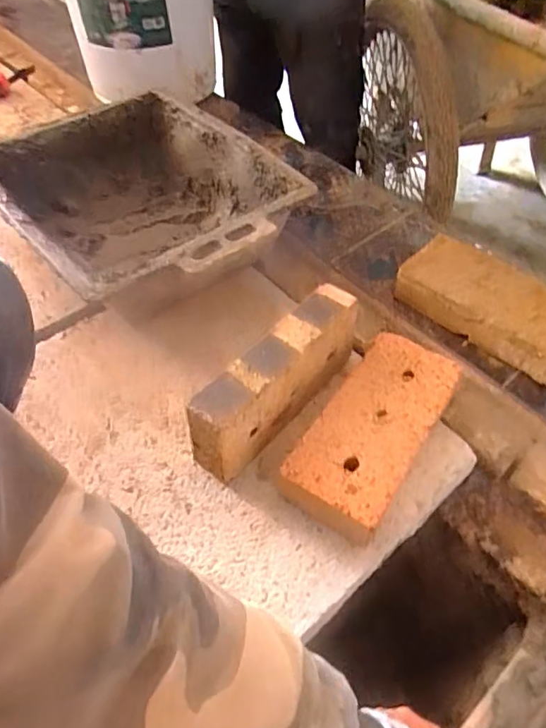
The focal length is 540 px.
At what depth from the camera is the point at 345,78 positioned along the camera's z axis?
1453 mm

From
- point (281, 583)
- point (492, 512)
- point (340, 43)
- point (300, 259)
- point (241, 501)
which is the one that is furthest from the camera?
point (340, 43)

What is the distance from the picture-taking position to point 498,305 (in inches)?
26.35

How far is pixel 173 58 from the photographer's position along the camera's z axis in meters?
0.996

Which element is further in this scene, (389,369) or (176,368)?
(176,368)

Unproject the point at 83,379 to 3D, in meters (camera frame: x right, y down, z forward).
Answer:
(-0.243, 0.020, 0.701)

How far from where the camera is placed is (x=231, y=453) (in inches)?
21.59

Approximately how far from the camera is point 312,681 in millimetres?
341

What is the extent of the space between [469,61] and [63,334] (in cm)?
97.9

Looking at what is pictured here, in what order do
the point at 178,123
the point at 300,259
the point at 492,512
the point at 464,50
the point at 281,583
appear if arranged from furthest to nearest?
1. the point at 464,50
2. the point at 178,123
3. the point at 300,259
4. the point at 492,512
5. the point at 281,583

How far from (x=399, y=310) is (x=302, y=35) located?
3.128 feet

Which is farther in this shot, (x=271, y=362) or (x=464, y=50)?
(x=464, y=50)

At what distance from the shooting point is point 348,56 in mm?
1381

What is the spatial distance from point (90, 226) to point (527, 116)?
929mm

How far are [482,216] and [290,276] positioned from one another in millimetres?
1274

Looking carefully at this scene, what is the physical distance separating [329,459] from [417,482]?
0.114m

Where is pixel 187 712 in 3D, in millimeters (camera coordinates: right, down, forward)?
(-41, 168, 270)

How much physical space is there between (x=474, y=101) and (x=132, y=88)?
28.61 inches

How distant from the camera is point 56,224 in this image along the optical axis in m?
0.881

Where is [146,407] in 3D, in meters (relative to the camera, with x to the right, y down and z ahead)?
(-0.154, 0.052, 0.664)

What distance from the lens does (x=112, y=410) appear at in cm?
66.2

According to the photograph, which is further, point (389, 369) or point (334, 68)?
point (334, 68)

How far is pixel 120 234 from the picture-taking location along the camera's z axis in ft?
2.879
